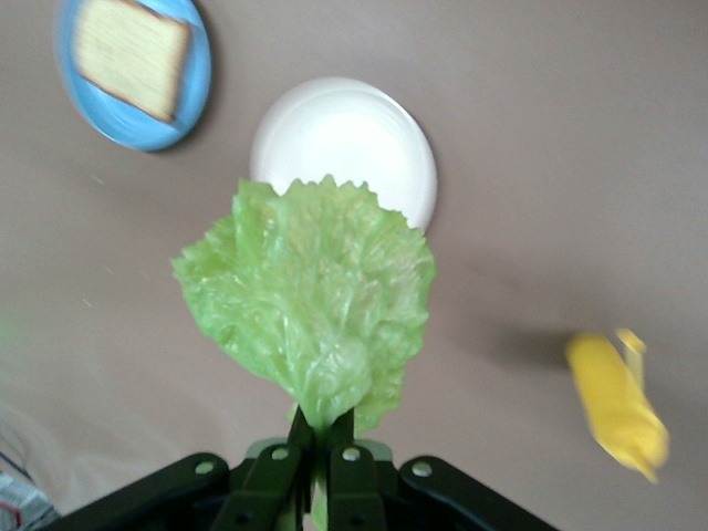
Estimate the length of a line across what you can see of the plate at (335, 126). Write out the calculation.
True span: about 19.8 cm
Edge pixels: (261, 122), (434, 166)
Apparent span = sqrt((434 - 261)^2 + (166 - 122)^2) = 179 px
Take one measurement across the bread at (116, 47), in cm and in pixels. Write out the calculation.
True span: about 12.7 cm
Edge pixels: (75, 31), (182, 74)
Apparent span = sqrt((182 - 75)^2 + (74 - 31)^2) = 115 px
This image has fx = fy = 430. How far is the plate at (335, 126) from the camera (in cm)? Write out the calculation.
Distance = focal length * true span / apparent span = 430 * 19.8 / 179 = 47.6 cm
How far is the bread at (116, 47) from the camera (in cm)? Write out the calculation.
Distance = focal length * true span / apparent span = 430 * 12.7 / 115 = 47.5 cm
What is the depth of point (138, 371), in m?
0.651
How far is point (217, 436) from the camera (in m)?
0.644
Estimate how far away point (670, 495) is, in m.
0.469
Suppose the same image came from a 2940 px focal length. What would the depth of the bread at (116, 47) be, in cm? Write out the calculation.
Distance = focal length * true span / apparent span = 2940 * 12.7 / 115 = 324.7 cm
